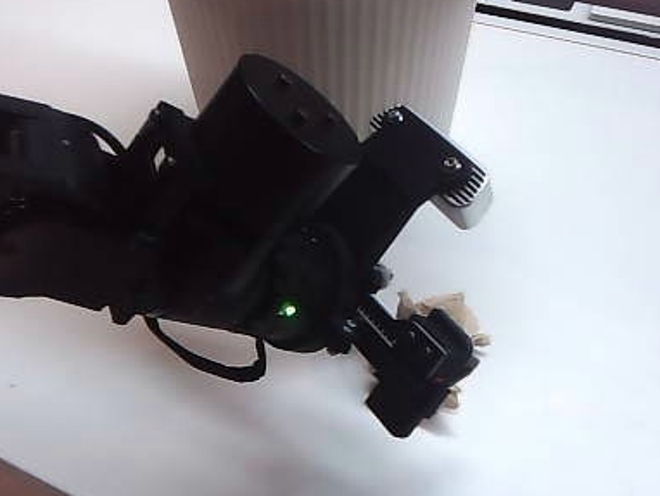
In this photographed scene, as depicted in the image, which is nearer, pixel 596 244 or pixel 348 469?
pixel 348 469

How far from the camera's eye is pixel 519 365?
50.7 cm

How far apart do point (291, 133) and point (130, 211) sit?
0.227 ft

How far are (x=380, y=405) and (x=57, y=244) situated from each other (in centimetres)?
18.3

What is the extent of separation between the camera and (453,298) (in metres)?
0.496

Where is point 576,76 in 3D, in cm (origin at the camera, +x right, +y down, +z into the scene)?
(20.6, -14.4, 69.4)

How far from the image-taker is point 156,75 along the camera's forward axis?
721 millimetres

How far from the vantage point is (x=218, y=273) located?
300 mm

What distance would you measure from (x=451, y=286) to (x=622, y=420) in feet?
0.444

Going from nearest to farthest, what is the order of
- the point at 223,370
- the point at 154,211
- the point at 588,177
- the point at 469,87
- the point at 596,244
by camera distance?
the point at 154,211, the point at 223,370, the point at 596,244, the point at 588,177, the point at 469,87

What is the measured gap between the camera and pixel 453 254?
56.8 cm

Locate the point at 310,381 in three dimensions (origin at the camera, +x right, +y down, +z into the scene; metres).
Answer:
(-0.013, 0.085, 0.502)

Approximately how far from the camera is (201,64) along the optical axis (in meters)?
0.508

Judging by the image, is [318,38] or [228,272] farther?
[318,38]

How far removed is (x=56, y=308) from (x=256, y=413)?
17.2cm

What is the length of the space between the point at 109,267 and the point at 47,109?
0.226 ft

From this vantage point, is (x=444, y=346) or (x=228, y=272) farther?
(x=444, y=346)

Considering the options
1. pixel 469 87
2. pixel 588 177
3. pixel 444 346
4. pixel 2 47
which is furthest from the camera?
pixel 2 47

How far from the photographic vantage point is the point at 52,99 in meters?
0.702

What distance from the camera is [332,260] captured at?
360 millimetres

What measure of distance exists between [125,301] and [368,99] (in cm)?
24.8

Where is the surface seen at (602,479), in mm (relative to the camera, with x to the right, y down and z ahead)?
(152, 130, 456)

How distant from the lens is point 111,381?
505mm
